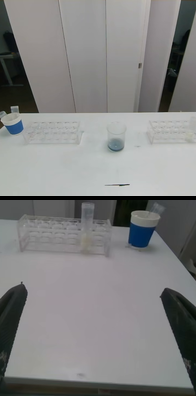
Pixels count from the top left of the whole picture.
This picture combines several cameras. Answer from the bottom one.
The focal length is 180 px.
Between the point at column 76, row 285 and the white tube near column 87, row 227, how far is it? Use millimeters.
It comes to 171 millimeters.
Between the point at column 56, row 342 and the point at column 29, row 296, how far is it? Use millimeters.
It comes to 123 millimeters.
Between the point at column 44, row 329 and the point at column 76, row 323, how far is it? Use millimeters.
It comes to 52 millimeters.
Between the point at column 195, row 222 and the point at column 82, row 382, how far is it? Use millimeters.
It comes to 1639 millimeters.
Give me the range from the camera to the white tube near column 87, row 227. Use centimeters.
45 centimeters from the camera.
